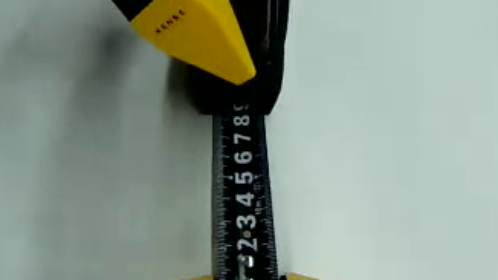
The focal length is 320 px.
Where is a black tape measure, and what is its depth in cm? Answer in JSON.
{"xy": [246, 273], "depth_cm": 11.2}
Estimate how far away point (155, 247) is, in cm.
13.1
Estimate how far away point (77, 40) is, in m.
0.20
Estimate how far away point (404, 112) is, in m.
0.17
